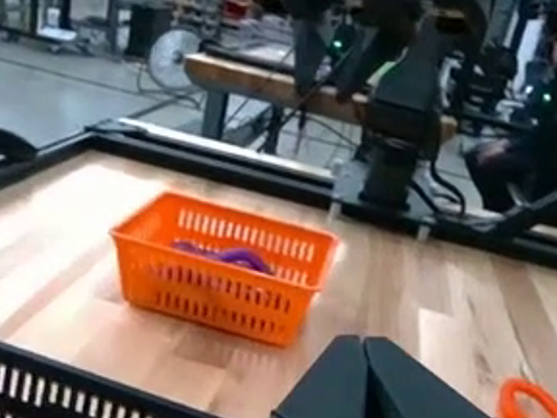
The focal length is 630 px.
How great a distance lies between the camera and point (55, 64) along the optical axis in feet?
15.802

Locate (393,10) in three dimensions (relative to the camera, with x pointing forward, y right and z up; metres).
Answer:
(0.445, 0.081, 0.137)

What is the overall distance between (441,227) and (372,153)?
0.400 ft

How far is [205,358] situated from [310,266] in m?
0.142

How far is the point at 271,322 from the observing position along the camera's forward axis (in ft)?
1.440

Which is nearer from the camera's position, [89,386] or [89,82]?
[89,386]

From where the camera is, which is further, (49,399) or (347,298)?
(347,298)

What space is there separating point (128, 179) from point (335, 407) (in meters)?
0.675

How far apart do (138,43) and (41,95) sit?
796 millimetres

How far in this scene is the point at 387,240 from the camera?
2.332ft

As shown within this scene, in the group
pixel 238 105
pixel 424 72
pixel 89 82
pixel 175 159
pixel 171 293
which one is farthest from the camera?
pixel 89 82

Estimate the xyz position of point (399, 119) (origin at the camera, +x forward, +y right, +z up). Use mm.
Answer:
(708, 137, 100)

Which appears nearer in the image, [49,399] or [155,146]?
[49,399]

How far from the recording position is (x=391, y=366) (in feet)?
0.294

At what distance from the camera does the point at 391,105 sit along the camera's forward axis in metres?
0.701

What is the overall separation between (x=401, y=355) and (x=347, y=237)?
607 millimetres

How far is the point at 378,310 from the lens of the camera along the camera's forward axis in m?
0.537

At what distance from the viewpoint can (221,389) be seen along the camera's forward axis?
38.8 cm

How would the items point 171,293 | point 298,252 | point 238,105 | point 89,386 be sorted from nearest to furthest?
point 89,386, point 171,293, point 298,252, point 238,105

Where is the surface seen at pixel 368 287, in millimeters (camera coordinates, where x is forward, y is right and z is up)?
(578, 85, -73)

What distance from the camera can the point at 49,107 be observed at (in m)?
4.034

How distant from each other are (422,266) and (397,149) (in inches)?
5.90

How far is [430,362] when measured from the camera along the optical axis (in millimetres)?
469
